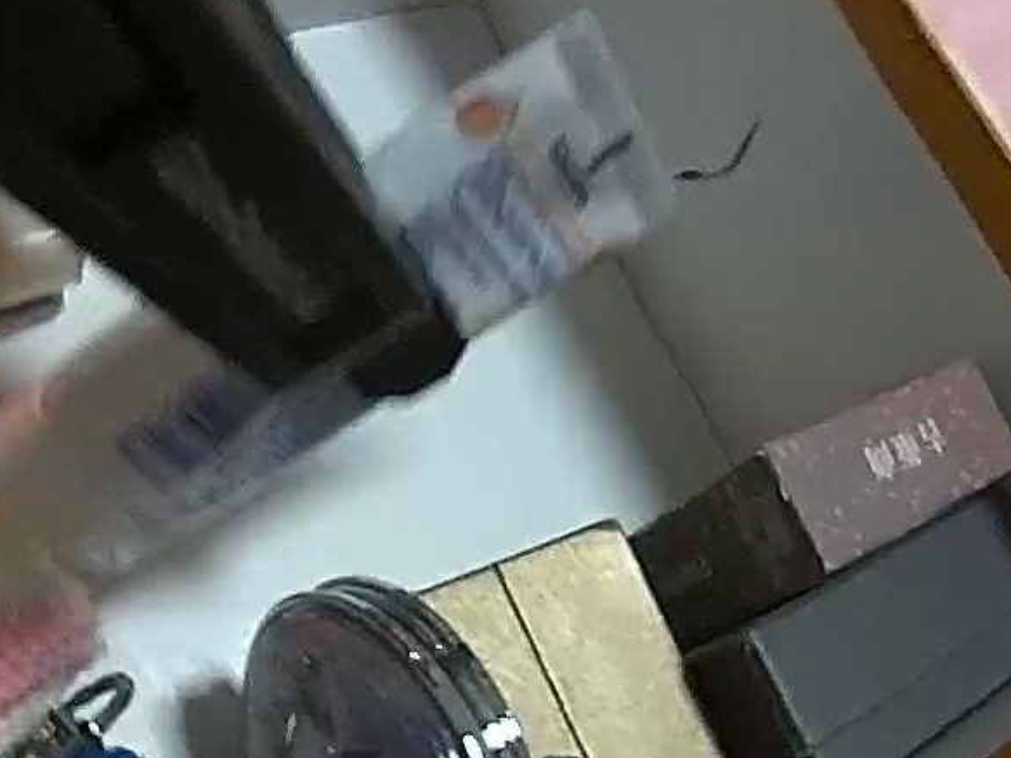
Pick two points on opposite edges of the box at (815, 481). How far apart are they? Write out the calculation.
True span ≈ 2.3 cm
Edge pixels: (789, 435), (858, 557)
Span in pixels = √((858 - 789)² + (557 - 435)²) = 140 px
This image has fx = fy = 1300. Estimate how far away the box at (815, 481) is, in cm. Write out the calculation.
Distance = focal length × true span / span in pixels = 1300 × 2.3 / 140 = 21.4 cm
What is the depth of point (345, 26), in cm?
31.8
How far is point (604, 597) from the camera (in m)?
0.220
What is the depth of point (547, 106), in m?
0.182
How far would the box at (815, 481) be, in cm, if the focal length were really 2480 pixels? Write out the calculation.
Distance = focal length × true span / span in pixels = 2480 × 2.3 / 140 = 40.7 cm
